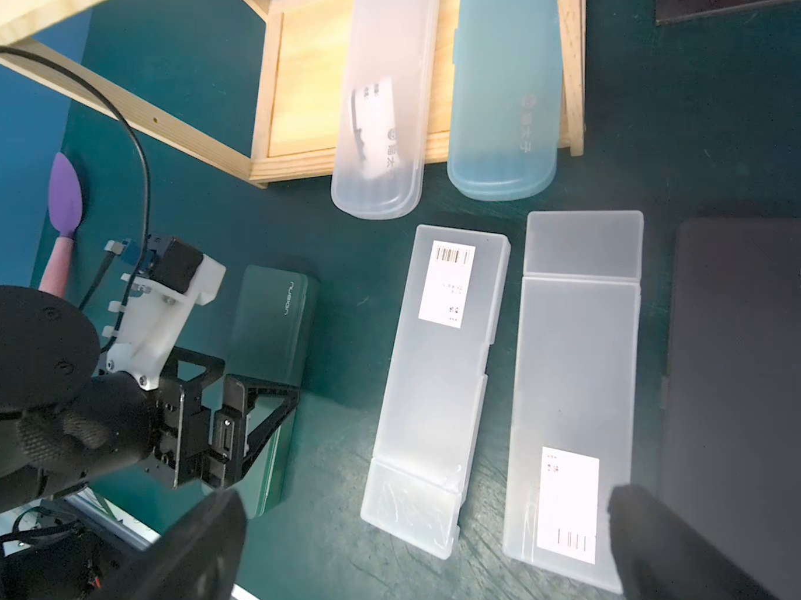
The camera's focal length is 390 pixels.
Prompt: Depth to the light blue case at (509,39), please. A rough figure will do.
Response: 11 inches, roughly.

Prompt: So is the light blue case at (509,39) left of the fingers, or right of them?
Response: The answer is right.

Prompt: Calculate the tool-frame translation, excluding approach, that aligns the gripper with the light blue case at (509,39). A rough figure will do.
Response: You'd move 2 inches right and 5 inches up.

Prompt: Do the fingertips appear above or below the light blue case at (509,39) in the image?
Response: In the image, the fingertips are below the light blue case at (509,39).

